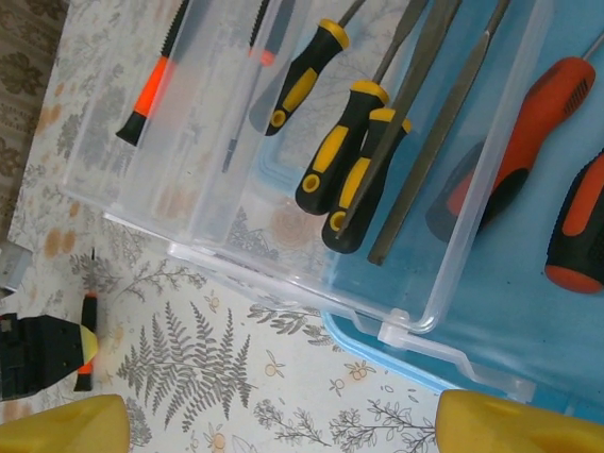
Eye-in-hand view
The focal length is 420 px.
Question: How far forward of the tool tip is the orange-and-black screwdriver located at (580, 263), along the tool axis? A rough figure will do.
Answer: 78 millimetres

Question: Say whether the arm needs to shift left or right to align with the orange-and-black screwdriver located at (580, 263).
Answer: right

